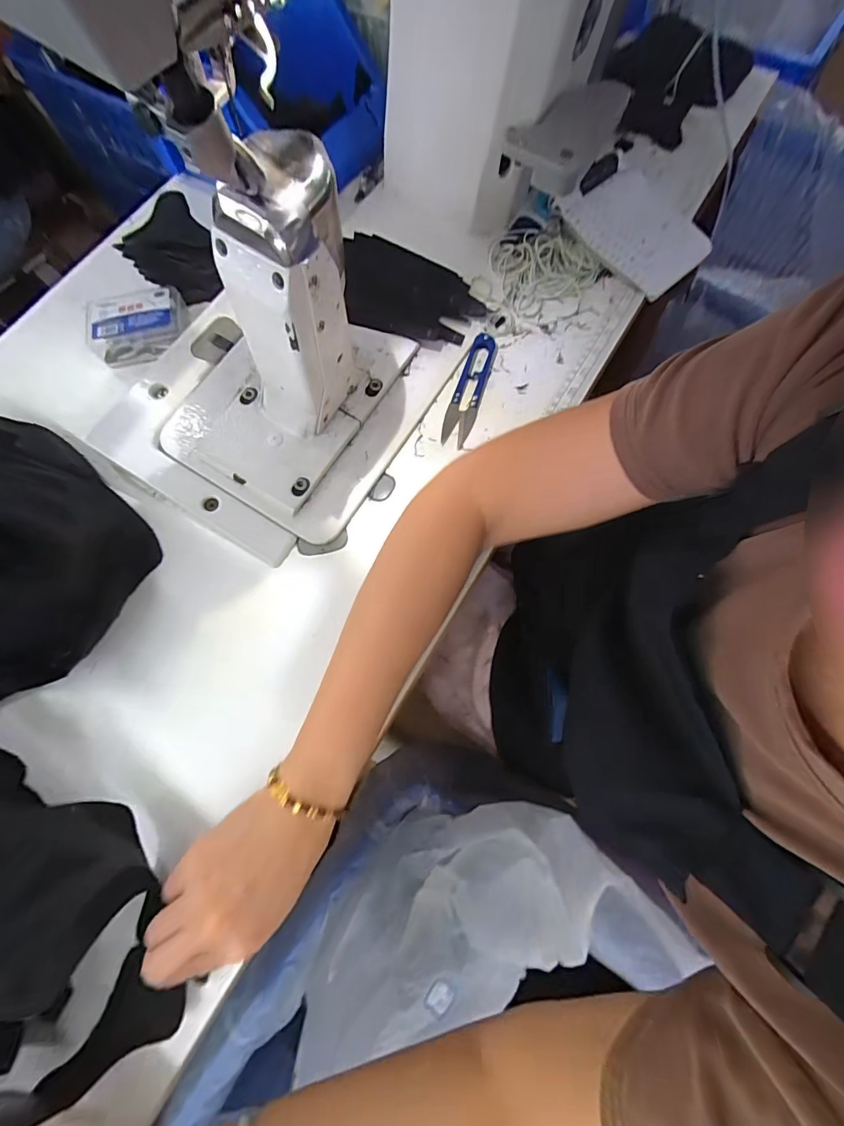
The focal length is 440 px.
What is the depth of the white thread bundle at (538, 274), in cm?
44.9
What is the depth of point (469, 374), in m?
0.410
